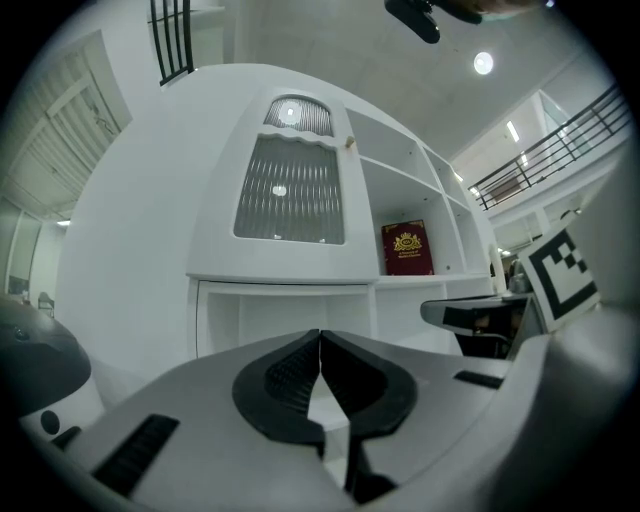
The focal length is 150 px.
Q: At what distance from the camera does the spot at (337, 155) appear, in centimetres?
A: ~31.2 cm.
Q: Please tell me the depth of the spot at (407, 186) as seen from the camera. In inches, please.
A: ~17.8 in.
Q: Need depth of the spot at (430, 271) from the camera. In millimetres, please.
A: ~454 mm.
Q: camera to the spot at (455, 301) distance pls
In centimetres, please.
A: ~12.2 cm.
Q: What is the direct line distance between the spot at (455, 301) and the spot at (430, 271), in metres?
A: ~0.413 m.
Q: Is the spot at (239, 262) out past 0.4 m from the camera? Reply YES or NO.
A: NO.
